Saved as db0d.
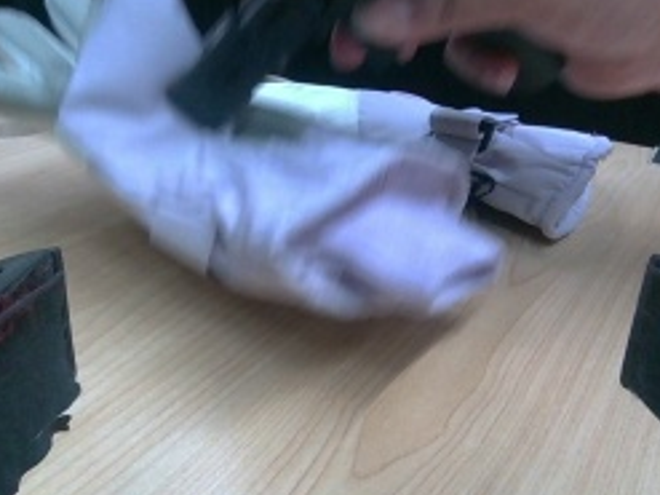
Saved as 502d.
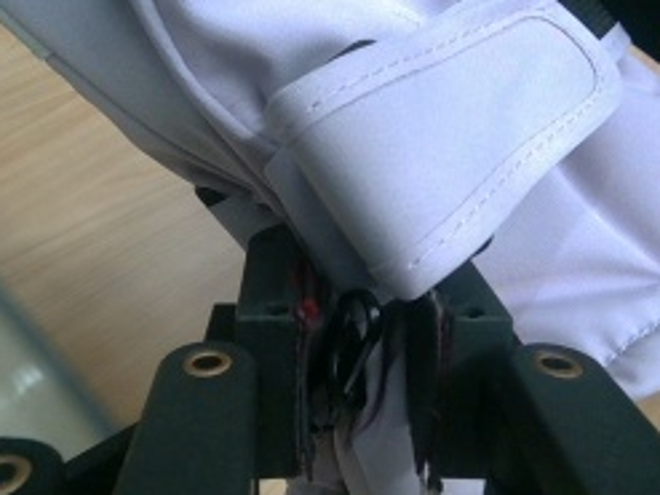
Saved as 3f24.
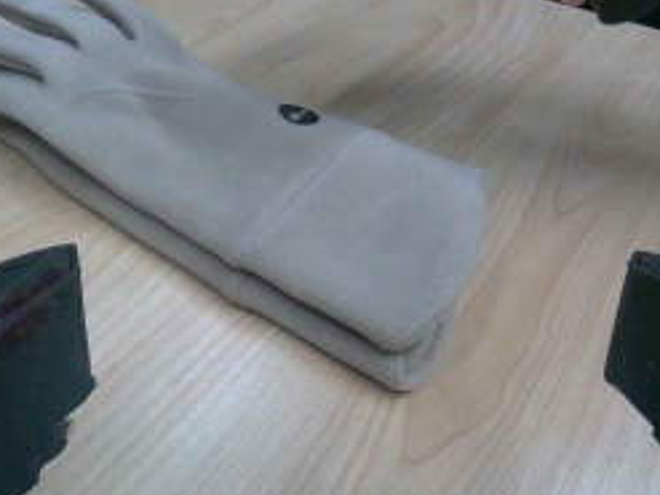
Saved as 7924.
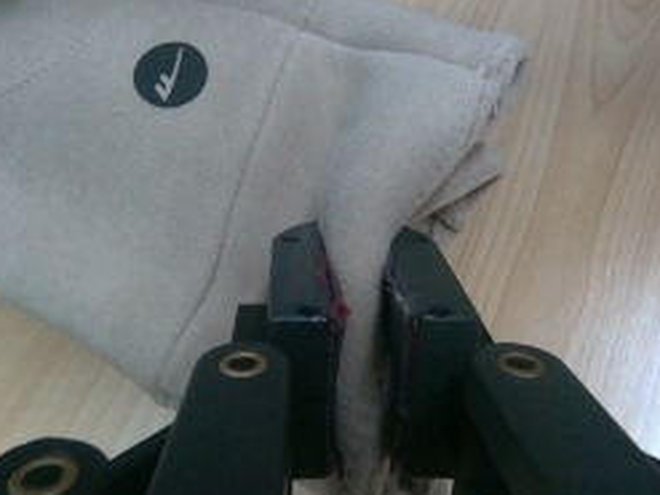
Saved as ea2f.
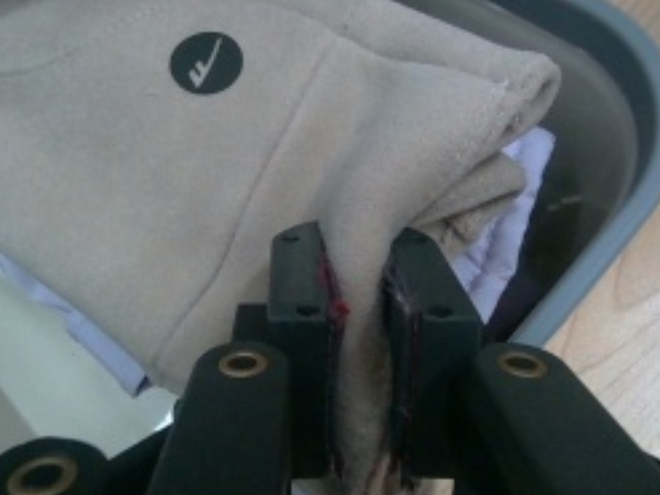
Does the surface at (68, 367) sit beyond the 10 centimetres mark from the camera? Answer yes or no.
yes
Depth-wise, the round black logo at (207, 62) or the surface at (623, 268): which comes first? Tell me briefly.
Looks like the round black logo at (207, 62).
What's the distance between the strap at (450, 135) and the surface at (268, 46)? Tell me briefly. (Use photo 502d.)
Approximately 3.1 centimetres.
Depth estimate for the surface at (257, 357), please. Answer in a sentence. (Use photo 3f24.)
The depth is 16.7 centimetres.
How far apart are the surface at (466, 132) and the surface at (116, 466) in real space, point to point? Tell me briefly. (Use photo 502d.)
Around 6.8 centimetres.
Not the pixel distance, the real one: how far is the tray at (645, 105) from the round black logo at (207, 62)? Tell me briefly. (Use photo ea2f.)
Close to 9.8 centimetres.
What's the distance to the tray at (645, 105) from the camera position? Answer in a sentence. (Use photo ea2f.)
Its depth is about 12.3 centimetres.
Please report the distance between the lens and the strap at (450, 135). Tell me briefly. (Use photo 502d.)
8.9 centimetres from the camera.
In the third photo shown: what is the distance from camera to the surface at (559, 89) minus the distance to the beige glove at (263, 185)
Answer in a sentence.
It's 13.0 centimetres deeper.
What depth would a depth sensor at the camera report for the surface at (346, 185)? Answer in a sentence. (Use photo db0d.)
That's 19.8 centimetres.
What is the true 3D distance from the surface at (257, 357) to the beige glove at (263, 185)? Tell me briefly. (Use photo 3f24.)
Estimated: 5.4 centimetres.
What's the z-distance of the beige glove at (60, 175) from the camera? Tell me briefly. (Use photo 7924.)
Somewhere near 14.4 centimetres.
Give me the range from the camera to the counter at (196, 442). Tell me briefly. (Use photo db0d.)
Around 17.1 centimetres.
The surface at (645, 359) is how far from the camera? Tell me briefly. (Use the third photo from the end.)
Approximately 9.0 centimetres.
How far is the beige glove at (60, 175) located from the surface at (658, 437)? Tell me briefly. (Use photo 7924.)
Estimated: 17.1 centimetres.
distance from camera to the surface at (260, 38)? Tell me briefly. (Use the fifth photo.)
13.8 centimetres or so.
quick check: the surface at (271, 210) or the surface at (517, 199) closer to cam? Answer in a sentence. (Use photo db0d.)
It's the surface at (271, 210).
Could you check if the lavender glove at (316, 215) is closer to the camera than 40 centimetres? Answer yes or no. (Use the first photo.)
yes
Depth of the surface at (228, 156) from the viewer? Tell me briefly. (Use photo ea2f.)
Close to 13.0 centimetres.
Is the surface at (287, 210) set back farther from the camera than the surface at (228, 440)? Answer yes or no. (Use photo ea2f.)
yes
